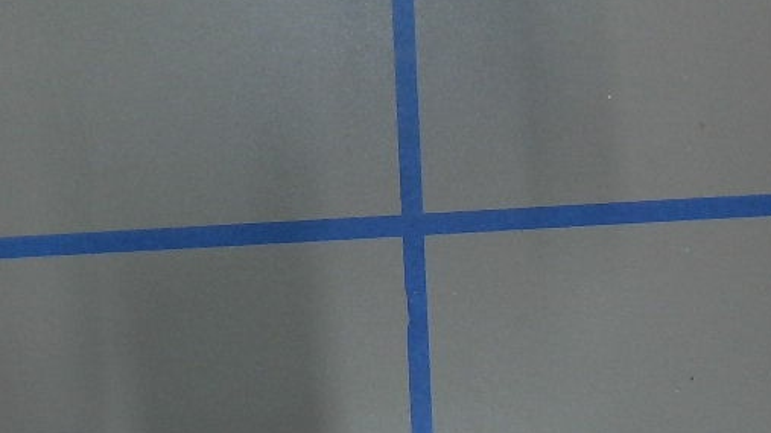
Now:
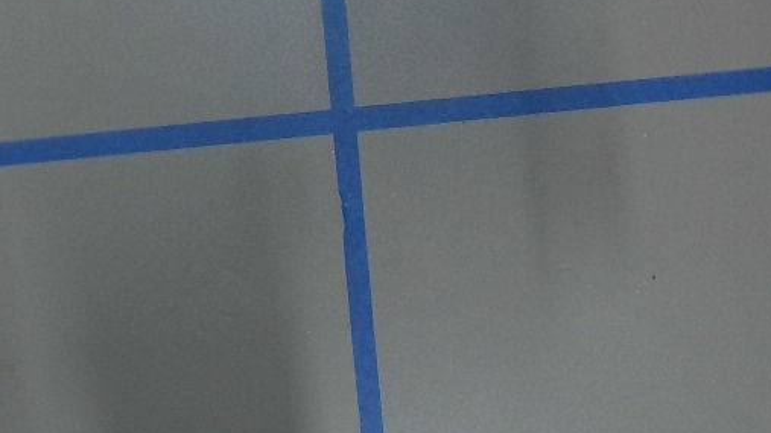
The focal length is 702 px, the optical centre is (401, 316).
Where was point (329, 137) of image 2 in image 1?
[398, 239]
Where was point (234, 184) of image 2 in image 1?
[310, 278]
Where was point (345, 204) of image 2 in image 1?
[411, 300]
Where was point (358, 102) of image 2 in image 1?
[426, 209]
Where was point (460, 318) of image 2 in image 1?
[511, 408]
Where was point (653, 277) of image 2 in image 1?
[691, 377]
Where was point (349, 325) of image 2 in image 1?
[409, 411]
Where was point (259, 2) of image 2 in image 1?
[340, 116]
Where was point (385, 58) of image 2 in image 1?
[452, 170]
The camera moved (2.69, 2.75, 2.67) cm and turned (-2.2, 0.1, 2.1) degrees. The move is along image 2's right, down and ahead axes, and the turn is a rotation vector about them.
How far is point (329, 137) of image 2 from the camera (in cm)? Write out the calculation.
Match in image 1: (398, 239)
Lens distortion: small
Corrected for the turn = (398, 239) rotated by (2.2, -0.1, -2.1) degrees = (393, 212)
Disparity in y = 212 - 137 = 75 px
Pixels from centre = 212 - 316 = -104 px
Depth = (focal length * move down - pixels from centre * move ahead) / disparity = (702 * 2.75 - (-104) * 2.67) / 75 = (1930.5 - (-277.68)) / 75 = 2208.18 / 75 = 29.4 cm
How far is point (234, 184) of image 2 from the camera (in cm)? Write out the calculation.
Match in image 1: (310, 278)
Lens distortion: small
Corrected for the turn = (310, 278) rotated by (2.2, -0.1, -2.1) degrees = (307, 254)
Disparity in x = 307 - 234 = 73 px
Pixels from centre = 307 - 401 = -94 px
Depth = (focal length * move right - pixels from centre * move ahead) / disparity = (702 * 2.69 - (-94) * 2.67) / 73 = (1888.38 - (-250.98)) / 73 = 2139.36 / 73 = 29.3 cm
